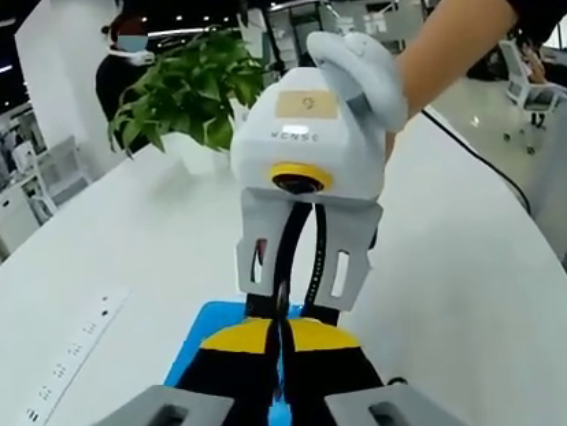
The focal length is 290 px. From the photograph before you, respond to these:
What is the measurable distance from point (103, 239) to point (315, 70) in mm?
581

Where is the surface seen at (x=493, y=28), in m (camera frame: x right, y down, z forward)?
(0.187, -0.155, 0.162)

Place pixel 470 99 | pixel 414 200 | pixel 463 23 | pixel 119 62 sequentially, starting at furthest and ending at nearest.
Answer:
pixel 470 99 > pixel 119 62 > pixel 414 200 > pixel 463 23

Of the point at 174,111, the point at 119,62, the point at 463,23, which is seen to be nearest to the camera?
the point at 463,23

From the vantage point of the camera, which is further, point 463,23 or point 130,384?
point 130,384

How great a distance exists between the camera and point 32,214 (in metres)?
1.729

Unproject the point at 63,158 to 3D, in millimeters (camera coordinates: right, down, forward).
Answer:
(-1894, -429, 1927)

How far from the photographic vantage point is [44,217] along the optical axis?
1.851 m

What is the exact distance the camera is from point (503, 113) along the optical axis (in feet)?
8.790

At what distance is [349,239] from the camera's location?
0.158m

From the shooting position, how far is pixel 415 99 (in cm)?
19.7

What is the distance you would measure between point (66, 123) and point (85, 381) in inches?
124.31

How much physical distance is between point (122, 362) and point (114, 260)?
23.3 centimetres

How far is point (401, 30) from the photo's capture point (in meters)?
4.608

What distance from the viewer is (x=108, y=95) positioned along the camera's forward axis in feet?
3.739

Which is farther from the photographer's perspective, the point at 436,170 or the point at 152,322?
the point at 436,170

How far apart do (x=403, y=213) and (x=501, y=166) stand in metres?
2.180

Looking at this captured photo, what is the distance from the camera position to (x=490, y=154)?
2.017m

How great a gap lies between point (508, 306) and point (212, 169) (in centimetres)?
65.4

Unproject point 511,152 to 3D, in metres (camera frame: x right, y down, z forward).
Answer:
(2.046, -0.482, 1.945)

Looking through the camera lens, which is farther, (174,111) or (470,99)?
(470,99)

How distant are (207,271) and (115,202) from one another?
482 millimetres

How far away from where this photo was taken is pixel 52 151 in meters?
1.778
